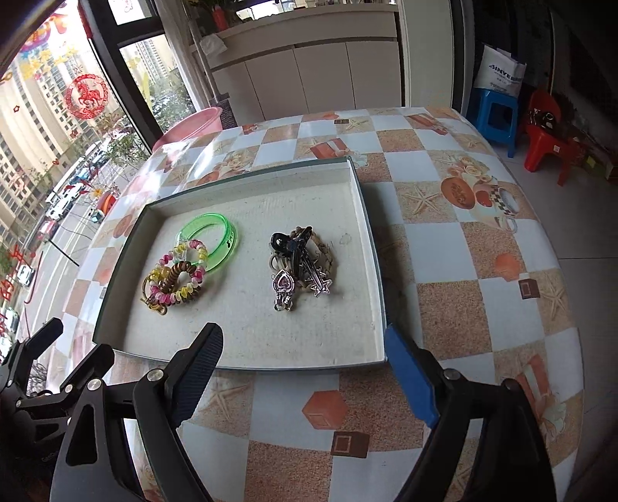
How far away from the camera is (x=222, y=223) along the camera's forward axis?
0.864 ft

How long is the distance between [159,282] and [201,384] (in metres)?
0.18

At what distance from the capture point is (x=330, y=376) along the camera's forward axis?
15.9 centimetres

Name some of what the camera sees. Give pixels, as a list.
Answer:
- pink-and-yellow coiled band [180, 286]
- translucent green bangle [222, 247]

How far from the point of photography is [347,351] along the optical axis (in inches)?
6.49

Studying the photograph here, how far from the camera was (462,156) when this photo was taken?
0.25 m

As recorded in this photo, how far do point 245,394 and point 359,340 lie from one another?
0.10 meters

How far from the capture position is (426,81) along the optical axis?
0.84m

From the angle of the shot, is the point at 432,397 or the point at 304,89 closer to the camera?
the point at 432,397

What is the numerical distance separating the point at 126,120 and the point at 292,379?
1.37 meters

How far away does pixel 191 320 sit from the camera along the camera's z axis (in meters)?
0.20

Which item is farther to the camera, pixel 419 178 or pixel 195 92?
pixel 195 92

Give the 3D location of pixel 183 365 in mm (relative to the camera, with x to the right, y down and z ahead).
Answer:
(-46, 39, 77)

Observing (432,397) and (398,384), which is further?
(398,384)

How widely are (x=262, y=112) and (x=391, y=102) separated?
812 mm

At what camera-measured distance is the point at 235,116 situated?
4.233 feet

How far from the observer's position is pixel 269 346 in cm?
17.8

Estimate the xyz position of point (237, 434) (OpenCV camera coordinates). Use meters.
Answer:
(-0.051, 0.132, 0.144)
